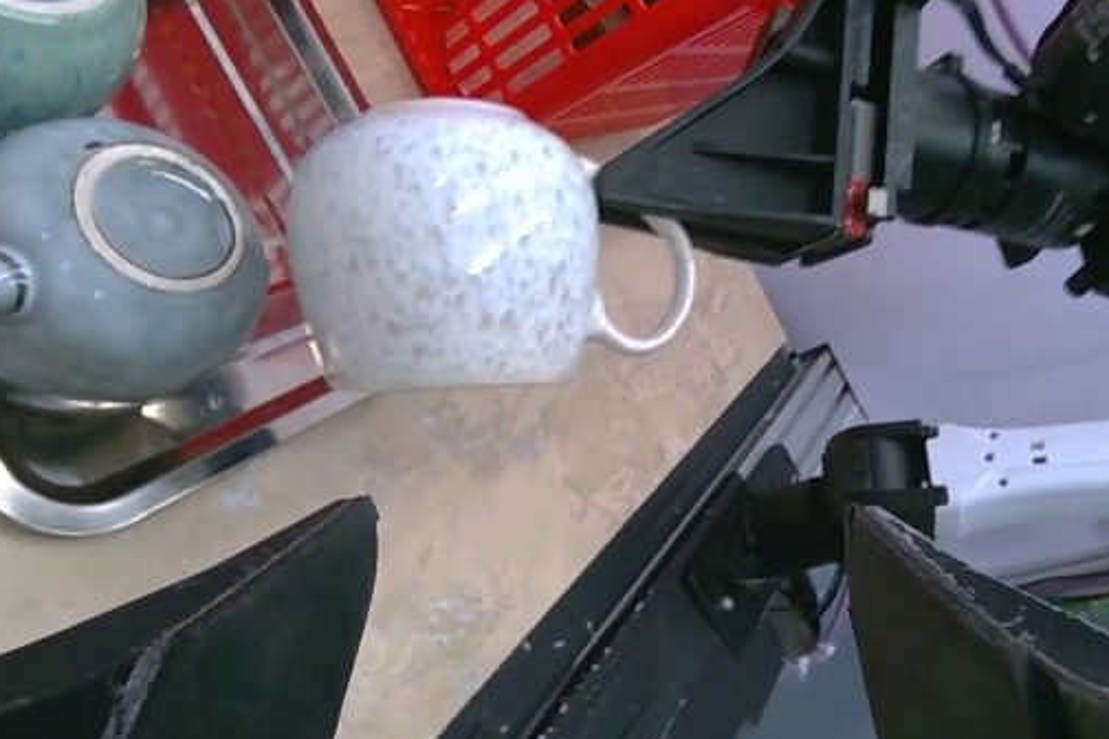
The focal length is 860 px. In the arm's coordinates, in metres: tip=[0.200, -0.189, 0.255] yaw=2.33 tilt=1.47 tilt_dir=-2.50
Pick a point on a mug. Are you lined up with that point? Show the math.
Mug: at (443, 212)
Where the gripper would land if lowered vertically: (68, 708)
Offset right in the picture ~ -0.004 m
Offset up in the picture ~ 0.107 m
Picture right, in the arm's axes = (cos(yaw), sin(yaw)) = (cos(2.33), sin(2.33)) = (-0.688, 0.725)
Picture up, in the arm's axes = (-sin(yaw), cos(yaw)) = (-0.725, -0.688)
Move = offset right * picture right + offset up * picture up = -0.004 * (-0.688, 0.725) + 0.107 * (-0.725, -0.688) = (-0.075, -0.077) m
Target = tip + move = (0.200, -0.189) + (-0.075, -0.077) = (0.125, -0.266) m
Distance to move = sqrt((-0.075)**2 + (-0.077)**2) = 0.107 m
Lined up (within 0.02 m)? 0.107 >= 0.02, so no
